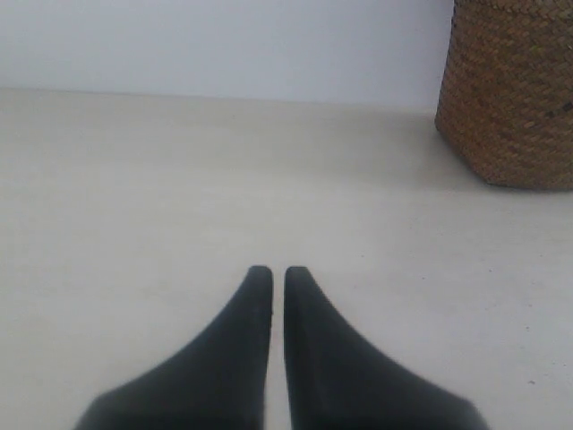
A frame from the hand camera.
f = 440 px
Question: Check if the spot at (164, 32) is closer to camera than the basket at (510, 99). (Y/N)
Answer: N

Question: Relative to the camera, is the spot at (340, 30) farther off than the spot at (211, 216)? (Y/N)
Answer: Y

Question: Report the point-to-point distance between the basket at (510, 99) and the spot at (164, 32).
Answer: 456 millimeters

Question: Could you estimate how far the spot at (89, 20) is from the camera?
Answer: 624 millimeters

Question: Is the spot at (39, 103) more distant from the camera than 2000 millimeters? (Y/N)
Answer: N

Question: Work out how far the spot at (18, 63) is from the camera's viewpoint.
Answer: 667 millimeters

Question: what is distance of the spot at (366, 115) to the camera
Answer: 663 millimeters

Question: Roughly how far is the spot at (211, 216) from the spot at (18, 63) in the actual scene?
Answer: 451 millimeters

